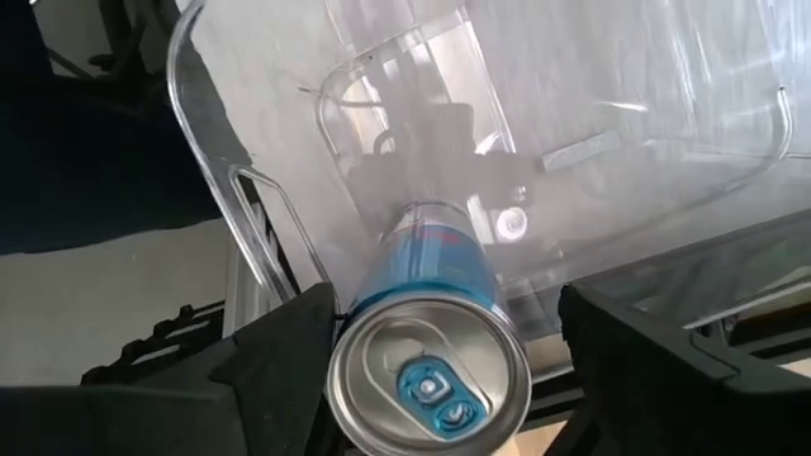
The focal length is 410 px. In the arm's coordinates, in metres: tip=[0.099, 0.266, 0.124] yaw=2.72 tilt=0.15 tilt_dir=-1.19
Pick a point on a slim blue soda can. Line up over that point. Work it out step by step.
Slim blue soda can: at (431, 373)
Where the gripper would land: (451, 297)
Error right in the image: about -0.005 m
Error up in the image: about -0.016 m
Image right, in the arm's axes = (cos(yaw), sin(yaw)) = (cos(2.72), sin(2.72)) = (-0.912, 0.409)
Image up, in the arm's axes = (-sin(yaw), cos(yaw)) = (-0.409, -0.912)
Move = error right * image right + error up * image up = -0.005 * (-0.912, 0.409) + (-0.016) * (-0.409, -0.912) = (0.011, 0.013) m
New position = tip + move = (0.099, 0.266) + (0.011, 0.013) = (0.110, 0.279) m
Length of the move = sqrt(0.011^2 + 0.013^2) = 0.017 m
Lined up already (within 0.02 m)? 0.017 < 0.02, so yes
